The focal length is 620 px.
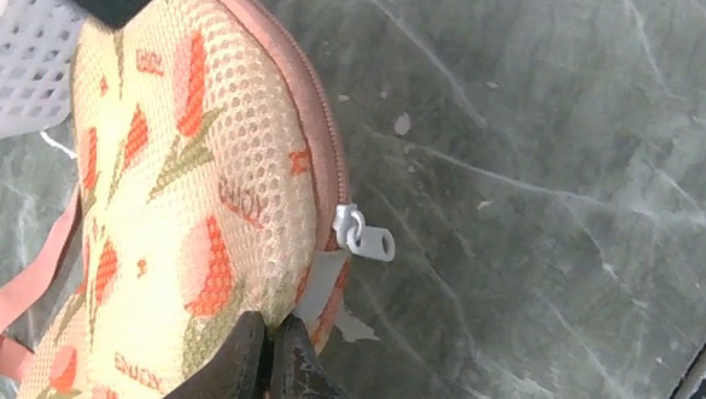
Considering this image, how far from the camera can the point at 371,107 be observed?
0.261m

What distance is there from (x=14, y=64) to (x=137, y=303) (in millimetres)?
130

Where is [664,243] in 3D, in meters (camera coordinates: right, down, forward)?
(0.109, 0.016, 0.223)

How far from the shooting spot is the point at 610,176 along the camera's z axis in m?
0.230

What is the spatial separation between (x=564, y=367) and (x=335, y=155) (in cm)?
14.5

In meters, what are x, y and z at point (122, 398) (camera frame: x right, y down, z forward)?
(-0.068, 0.058, 0.171)

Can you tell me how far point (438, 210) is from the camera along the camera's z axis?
25.0 cm

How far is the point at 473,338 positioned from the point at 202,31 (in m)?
0.158

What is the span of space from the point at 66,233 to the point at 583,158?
24.7 cm

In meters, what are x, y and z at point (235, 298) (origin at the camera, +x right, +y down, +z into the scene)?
(-0.029, 0.025, 0.149)

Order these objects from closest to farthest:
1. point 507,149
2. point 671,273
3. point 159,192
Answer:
point 159,192 → point 671,273 → point 507,149

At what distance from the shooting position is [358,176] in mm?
262

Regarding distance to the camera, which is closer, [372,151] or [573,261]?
[573,261]

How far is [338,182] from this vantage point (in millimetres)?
138

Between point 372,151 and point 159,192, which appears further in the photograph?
point 372,151

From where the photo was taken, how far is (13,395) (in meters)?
0.325

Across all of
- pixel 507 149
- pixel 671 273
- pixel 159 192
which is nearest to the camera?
pixel 159 192

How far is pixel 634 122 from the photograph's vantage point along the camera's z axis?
0.228m

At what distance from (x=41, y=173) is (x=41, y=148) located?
14 mm

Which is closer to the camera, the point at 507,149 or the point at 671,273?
the point at 671,273

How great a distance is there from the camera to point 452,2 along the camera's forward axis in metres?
0.252

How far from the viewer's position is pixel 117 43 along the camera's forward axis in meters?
0.170

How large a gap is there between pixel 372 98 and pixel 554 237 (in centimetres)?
9.1
